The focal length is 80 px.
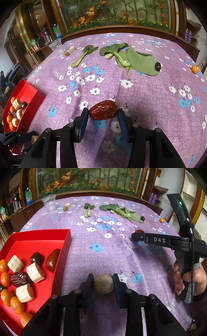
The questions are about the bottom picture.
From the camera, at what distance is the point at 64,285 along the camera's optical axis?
11.5 centimetres

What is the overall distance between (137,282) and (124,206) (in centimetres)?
44.9

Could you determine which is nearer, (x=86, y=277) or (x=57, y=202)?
(x=86, y=277)

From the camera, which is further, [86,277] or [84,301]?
[86,277]

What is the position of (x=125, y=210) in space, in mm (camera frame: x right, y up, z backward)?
(97, 194, -299)

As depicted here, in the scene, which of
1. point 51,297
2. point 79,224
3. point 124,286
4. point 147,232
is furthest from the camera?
point 147,232

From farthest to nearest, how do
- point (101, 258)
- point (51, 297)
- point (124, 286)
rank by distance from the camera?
point (101, 258), point (124, 286), point (51, 297)

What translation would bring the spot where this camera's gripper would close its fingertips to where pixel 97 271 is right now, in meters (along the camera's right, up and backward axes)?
(-0.010, 0.005, -0.009)

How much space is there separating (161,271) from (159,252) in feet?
0.216

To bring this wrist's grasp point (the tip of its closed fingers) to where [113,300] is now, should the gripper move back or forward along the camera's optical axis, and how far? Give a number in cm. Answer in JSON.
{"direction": "back", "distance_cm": 2.0}

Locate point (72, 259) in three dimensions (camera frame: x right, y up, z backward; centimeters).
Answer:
(-6.0, -0.9, -14.8)

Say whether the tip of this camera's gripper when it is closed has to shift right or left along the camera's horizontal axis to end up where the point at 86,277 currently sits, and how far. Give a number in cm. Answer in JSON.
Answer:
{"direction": "left", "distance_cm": 2.9}

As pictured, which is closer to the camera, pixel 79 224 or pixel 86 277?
pixel 86 277

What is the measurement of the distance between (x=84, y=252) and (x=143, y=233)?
0.430 feet

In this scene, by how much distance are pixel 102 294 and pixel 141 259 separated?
11.8cm

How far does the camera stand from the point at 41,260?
12.2 centimetres

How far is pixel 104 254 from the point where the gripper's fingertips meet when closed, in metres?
0.050

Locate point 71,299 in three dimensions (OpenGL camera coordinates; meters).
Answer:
(-0.031, -0.042, -0.063)

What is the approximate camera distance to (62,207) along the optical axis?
32.1 centimetres

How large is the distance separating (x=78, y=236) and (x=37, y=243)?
11.5 centimetres

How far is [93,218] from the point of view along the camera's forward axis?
257mm

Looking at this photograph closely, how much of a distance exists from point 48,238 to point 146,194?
1.760 metres

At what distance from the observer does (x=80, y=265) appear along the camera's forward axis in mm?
143

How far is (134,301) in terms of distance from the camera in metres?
0.060

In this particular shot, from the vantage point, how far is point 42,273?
0.346 ft

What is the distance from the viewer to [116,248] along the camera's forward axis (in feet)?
0.591

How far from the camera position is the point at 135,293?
71 millimetres
